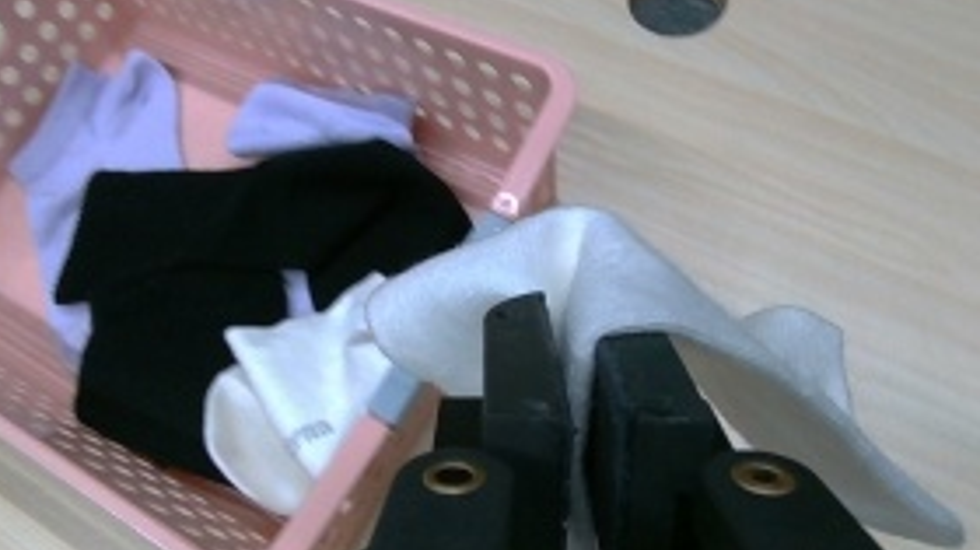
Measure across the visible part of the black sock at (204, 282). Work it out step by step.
Actual span ≈ 15.7 cm
Endpoints: (74, 414), (340, 145)
Span in pixels = √((340 - 74)² + (414 - 145)²) = 378 px
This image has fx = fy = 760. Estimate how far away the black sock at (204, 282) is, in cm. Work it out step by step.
Distance from the camera = focal length × actual span / span in pixels = 760 × 15.7 / 378 = 31.6 cm
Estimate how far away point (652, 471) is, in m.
0.077
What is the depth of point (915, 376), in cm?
30.0
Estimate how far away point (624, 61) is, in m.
0.373
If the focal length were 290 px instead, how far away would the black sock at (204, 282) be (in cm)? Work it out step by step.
Distance from the camera = focal length × actual span / span in pixels = 290 × 15.7 / 378 = 12.0 cm
